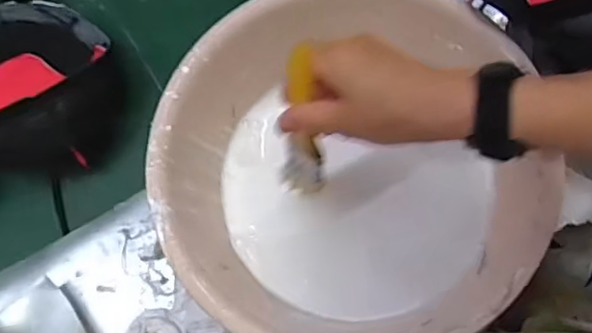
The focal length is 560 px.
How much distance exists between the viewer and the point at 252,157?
53.5 centimetres

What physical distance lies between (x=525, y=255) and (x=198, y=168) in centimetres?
27.5

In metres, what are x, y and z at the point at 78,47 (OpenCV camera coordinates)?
(-0.232, -0.129, 0.636)

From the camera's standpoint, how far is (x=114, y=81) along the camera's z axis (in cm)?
62.5

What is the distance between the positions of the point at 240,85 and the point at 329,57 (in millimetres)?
172

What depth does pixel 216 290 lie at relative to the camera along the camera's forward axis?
0.420m

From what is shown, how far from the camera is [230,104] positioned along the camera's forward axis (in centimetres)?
52.5

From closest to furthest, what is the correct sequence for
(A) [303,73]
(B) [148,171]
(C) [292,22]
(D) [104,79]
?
1. (A) [303,73]
2. (B) [148,171]
3. (C) [292,22]
4. (D) [104,79]

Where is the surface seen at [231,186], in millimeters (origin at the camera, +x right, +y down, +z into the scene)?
(-58, 18, 529)

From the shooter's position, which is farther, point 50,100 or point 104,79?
point 104,79

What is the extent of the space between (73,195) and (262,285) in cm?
24.8

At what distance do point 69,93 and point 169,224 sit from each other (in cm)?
21.5

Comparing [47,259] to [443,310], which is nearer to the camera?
[443,310]

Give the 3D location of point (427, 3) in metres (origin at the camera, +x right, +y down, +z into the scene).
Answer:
(0.113, -0.139, 0.466)

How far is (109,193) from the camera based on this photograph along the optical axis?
63.5 centimetres

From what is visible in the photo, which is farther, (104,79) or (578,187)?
(104,79)

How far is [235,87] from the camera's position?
1.696 ft

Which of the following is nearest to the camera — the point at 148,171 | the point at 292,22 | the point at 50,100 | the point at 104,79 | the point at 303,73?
the point at 303,73

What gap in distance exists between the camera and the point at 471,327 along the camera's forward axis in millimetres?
372

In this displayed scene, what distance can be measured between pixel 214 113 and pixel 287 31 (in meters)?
0.098

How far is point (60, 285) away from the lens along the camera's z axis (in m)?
0.556

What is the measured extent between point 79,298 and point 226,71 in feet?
0.834

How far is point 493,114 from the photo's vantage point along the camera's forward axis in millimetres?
334
